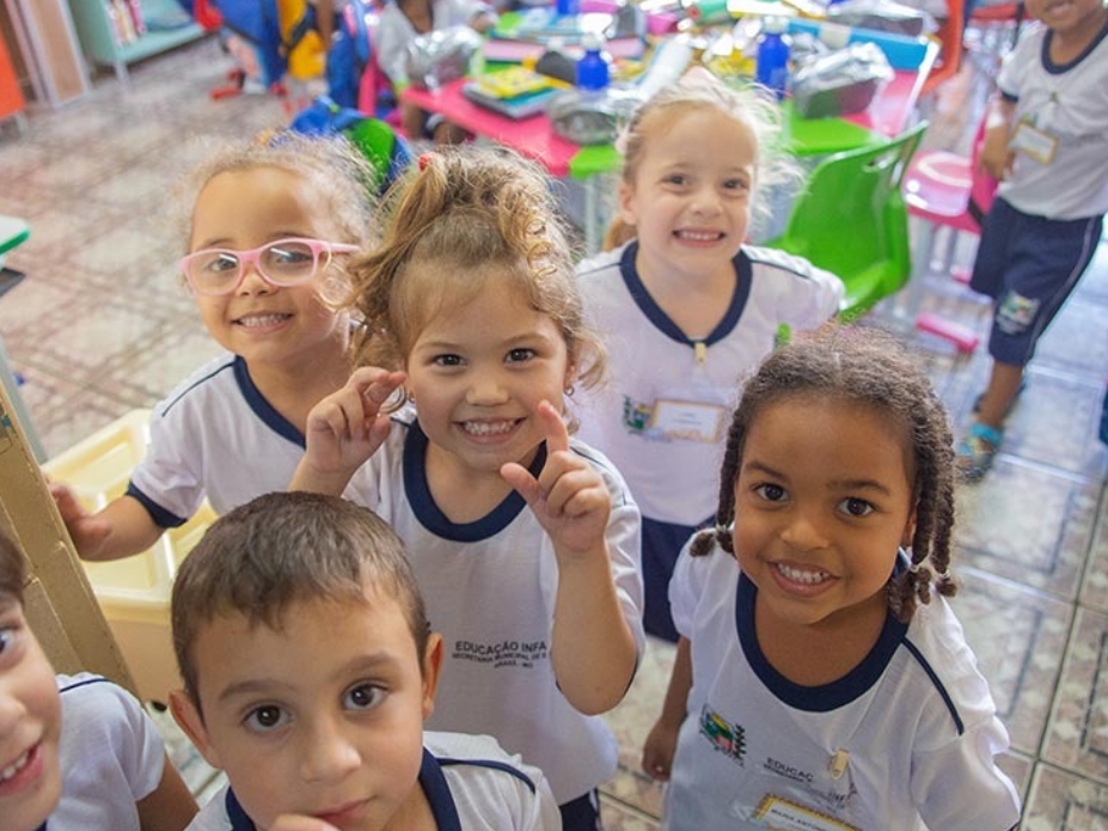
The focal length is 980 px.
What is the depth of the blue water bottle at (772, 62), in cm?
307.4
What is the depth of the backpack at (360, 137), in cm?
217.6
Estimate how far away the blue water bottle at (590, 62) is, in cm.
310.0
